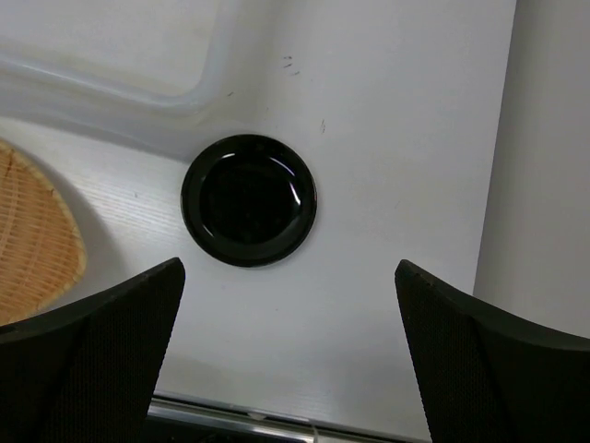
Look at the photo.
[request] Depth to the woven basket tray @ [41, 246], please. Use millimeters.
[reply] 362 mm
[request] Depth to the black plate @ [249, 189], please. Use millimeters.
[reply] 406 mm
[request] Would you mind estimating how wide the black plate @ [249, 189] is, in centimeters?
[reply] 14.5 cm
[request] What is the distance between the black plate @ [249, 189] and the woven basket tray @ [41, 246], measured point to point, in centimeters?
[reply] 21.7 cm
